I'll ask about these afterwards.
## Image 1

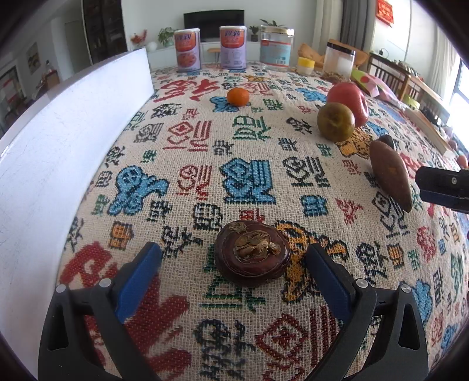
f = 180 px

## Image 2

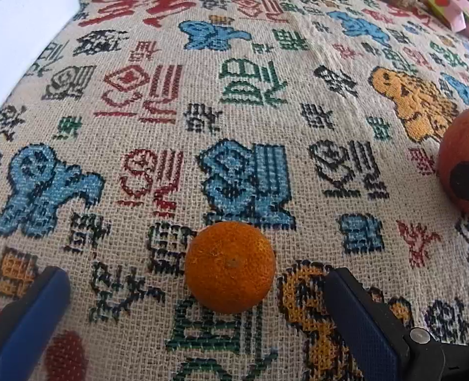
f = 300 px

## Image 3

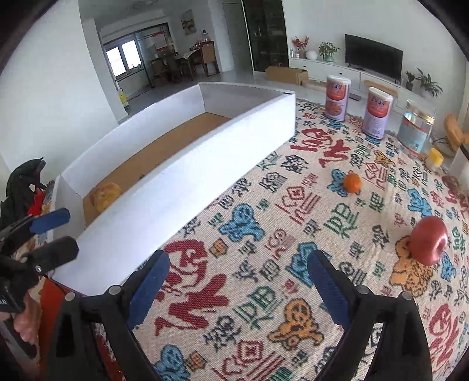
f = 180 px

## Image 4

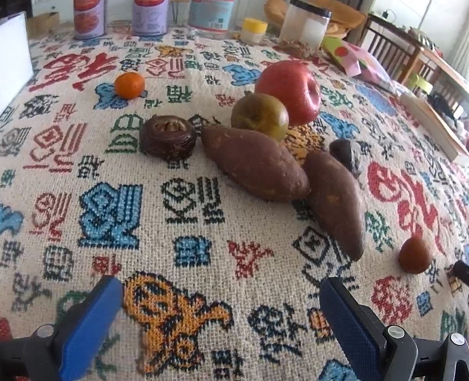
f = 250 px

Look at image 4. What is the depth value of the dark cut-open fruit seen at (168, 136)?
The camera is 17.3 cm from the dark cut-open fruit seen at (168, 136).
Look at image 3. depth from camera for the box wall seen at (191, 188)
22.9 cm or so.
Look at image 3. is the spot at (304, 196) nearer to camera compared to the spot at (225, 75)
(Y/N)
Y
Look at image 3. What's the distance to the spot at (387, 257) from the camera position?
Somewhere near 16.8 cm.
